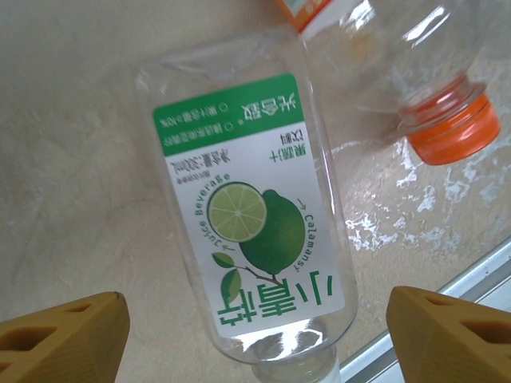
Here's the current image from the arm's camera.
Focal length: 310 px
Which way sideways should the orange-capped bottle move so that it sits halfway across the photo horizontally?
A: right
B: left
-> B
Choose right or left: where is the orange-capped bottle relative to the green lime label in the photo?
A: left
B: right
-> B
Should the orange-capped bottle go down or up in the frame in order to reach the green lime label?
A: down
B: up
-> A
